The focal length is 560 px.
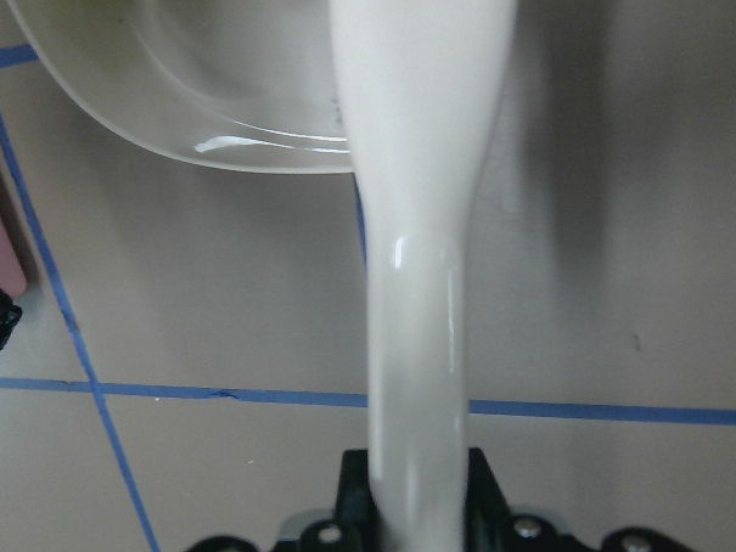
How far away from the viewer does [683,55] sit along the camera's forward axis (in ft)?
0.766

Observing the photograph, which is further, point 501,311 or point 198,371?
point 198,371

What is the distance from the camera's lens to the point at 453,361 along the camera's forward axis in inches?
4.91

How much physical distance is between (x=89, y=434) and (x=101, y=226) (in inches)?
7.41

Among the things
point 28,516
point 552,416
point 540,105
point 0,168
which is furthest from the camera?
point 28,516

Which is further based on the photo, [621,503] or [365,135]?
[621,503]

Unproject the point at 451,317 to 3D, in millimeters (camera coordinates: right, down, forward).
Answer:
(19, 9, 124)

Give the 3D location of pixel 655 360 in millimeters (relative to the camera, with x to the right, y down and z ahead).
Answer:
(149, 44, 289)

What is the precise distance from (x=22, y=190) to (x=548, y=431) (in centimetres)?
36.5

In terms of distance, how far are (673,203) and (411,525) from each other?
0.207 meters

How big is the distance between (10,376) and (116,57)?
1.005 ft

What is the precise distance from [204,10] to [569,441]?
0.307 metres

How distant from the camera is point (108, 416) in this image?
0.435m

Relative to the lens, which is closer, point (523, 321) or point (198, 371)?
point (523, 321)

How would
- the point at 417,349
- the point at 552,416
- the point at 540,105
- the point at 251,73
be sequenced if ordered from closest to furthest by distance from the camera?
the point at 417,349 → the point at 540,105 → the point at 251,73 → the point at 552,416

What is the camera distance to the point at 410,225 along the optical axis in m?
0.122

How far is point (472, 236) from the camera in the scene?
0.961 feet

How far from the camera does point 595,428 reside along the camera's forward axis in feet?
1.032

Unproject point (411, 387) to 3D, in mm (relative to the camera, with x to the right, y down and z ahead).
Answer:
(10, 25, 124)

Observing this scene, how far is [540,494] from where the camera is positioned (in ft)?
1.126

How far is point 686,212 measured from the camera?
0.843ft

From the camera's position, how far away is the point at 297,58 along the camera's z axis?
0.925 ft

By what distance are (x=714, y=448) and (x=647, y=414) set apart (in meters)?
0.039
